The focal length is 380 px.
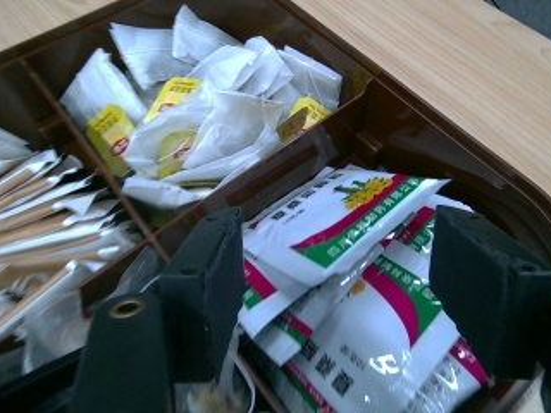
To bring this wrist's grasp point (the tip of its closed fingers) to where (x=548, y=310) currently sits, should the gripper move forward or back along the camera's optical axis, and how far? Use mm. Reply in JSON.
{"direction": "back", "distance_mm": 46}

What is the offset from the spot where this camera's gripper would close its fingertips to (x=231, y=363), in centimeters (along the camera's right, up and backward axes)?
(-3.2, -4.6, -1.5)

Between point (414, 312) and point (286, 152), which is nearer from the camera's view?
point (414, 312)

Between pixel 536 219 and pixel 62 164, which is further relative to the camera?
pixel 62 164

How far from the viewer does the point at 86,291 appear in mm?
144

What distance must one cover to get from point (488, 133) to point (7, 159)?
271 millimetres

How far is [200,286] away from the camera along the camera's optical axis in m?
0.07

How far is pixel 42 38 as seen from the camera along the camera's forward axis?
0.643 ft

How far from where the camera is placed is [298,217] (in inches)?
6.75

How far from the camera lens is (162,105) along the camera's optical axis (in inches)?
7.77

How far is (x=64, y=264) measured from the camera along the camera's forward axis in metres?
0.15

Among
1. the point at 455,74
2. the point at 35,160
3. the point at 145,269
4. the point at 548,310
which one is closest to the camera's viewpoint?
the point at 548,310

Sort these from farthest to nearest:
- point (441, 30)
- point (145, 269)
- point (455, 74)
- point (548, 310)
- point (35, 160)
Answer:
point (441, 30)
point (455, 74)
point (35, 160)
point (145, 269)
point (548, 310)

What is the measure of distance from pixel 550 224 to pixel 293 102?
5.19 inches

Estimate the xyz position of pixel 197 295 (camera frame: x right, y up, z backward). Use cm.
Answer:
(-1.4, -1.6, -7.0)

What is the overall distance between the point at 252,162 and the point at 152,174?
0.05m

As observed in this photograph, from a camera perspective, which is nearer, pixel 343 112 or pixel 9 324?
pixel 9 324

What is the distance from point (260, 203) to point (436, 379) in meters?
0.10

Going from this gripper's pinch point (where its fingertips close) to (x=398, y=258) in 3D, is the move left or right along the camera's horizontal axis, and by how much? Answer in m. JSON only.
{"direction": "right", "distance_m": 0.032}

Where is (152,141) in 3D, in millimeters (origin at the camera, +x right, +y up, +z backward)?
(-56, 29, -175)

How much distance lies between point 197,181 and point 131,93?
0.224 feet

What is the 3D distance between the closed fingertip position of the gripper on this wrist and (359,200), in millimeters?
58

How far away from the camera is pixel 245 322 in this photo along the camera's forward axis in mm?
138

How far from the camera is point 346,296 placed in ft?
0.48

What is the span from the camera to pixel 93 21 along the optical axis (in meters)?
0.20

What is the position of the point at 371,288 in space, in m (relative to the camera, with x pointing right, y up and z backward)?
(0.038, -0.032, -0.146)
